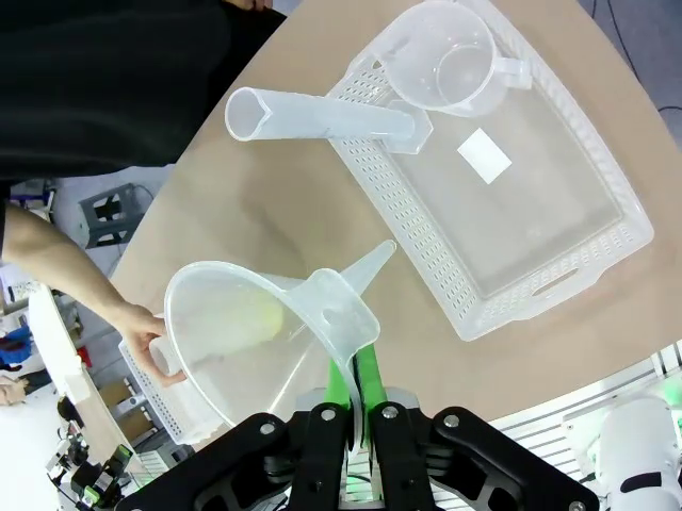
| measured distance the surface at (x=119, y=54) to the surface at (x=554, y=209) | 57.7 centimetres |
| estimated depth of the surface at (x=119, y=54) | 41.5 centimetres |
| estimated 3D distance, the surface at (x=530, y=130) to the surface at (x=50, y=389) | 494.3 centimetres |
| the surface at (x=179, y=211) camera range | 67.0 centimetres |
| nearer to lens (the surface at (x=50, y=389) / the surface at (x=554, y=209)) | the surface at (x=554, y=209) |
